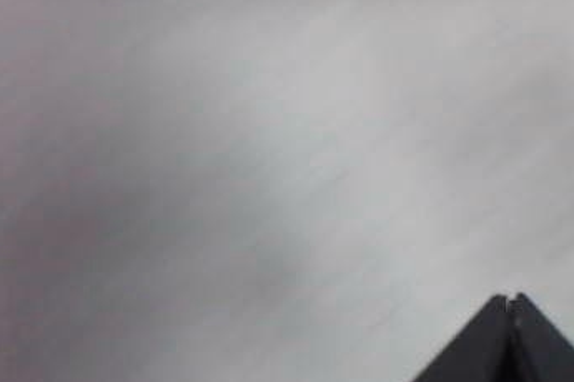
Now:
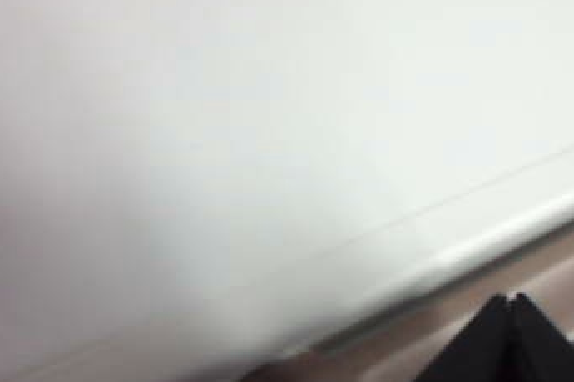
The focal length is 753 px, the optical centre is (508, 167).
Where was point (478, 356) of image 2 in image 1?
on the gripper
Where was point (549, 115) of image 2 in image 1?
out of view
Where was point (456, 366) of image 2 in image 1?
on the gripper
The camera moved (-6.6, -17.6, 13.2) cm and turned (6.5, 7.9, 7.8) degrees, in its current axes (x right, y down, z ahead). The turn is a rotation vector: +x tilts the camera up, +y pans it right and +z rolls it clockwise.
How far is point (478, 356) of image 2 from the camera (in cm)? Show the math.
In image 1: it moves with the camera, so can't triangulate
Depth ≈ 10.5 cm
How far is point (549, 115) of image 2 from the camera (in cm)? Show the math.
In image 1: out of view, so can't triangulate
Depth ≈ 19.9 cm
